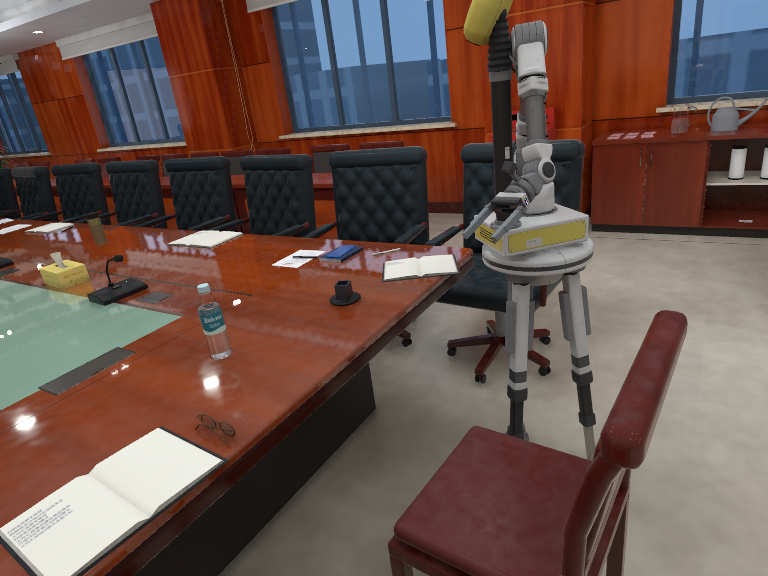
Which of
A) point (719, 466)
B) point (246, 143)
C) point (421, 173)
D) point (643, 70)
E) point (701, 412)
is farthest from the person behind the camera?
point (246, 143)

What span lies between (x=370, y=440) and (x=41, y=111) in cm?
983.6

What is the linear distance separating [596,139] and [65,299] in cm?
389.6

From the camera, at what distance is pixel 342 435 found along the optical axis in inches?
88.08

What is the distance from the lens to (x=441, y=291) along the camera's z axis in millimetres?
1894

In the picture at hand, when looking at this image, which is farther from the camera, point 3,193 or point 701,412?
point 3,193

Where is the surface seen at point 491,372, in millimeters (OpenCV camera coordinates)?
(550, 432, 2626)

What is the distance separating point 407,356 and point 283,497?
3.752 feet

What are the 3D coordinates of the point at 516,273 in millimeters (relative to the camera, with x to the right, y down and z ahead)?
(393, -43, 1523)

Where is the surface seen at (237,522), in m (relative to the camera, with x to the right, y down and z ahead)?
(-0.500, 0.800, 1.751)

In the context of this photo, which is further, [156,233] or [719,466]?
[156,233]

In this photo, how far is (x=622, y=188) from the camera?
4.17 metres

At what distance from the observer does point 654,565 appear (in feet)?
5.08

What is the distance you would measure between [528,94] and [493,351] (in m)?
1.57

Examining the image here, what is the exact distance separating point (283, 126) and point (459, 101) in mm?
2382

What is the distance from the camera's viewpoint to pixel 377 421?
2.37m

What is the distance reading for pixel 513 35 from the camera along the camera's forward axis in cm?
128.0

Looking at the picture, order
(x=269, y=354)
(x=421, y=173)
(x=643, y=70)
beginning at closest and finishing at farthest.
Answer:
(x=269, y=354) → (x=421, y=173) → (x=643, y=70)

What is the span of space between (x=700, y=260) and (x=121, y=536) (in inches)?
152.41

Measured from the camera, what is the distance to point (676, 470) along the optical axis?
187.8 cm

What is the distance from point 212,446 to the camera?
111.4cm

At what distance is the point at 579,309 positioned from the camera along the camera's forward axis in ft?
5.41
